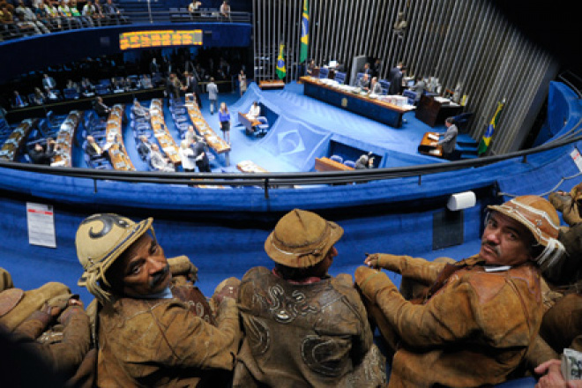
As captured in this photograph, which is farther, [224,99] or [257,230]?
[224,99]

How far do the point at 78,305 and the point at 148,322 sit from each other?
731 millimetres

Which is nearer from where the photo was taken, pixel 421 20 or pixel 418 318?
pixel 418 318

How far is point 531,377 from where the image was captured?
1727 millimetres

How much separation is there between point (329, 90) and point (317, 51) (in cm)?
400

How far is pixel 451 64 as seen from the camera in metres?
11.4

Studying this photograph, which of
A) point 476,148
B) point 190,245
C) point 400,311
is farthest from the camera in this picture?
point 476,148

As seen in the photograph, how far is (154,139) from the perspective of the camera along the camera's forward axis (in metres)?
11.8

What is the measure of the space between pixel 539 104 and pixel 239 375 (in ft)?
30.9

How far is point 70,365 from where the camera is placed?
1.62m

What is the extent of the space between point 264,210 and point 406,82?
11.4 meters

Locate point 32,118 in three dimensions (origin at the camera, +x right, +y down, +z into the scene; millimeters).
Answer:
(-8697, -2533, 11922)

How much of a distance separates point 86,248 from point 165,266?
1.15 ft

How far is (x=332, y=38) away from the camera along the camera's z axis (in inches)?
596

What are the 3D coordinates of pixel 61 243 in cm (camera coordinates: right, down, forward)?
(-211, 46, 326)

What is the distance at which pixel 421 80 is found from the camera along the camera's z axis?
40.2ft

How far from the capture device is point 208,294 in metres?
3.12

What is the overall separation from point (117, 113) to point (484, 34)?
11.8m

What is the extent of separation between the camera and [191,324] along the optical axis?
1659 millimetres

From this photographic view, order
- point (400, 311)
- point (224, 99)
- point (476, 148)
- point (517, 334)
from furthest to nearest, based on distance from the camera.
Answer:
point (224, 99)
point (476, 148)
point (400, 311)
point (517, 334)

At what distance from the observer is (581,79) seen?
746 centimetres

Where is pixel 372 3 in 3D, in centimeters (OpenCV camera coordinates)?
(315, -734, 1370)

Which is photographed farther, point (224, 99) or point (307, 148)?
point (224, 99)
